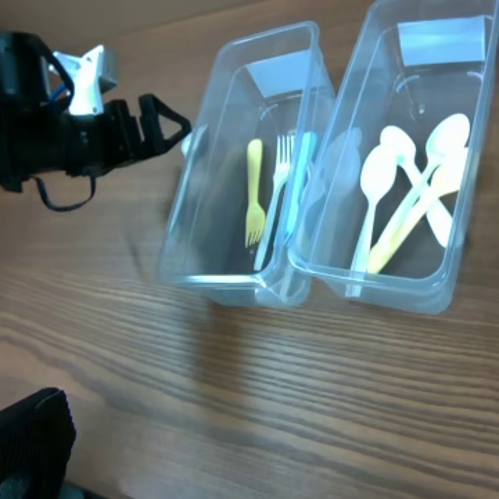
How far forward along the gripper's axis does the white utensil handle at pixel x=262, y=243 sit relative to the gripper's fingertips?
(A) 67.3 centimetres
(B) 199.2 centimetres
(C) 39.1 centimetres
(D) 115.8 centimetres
(C) 39.1 centimetres
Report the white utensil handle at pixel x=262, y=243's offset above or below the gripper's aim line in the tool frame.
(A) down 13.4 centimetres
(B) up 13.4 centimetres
(A) down 13.4 centimetres
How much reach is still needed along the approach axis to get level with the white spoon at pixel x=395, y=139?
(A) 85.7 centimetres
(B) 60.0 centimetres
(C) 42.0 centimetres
(C) 42.0 centimetres
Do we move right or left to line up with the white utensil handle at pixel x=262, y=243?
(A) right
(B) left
(B) left
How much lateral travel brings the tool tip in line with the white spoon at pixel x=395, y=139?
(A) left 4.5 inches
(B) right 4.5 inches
(B) right 4.5 inches
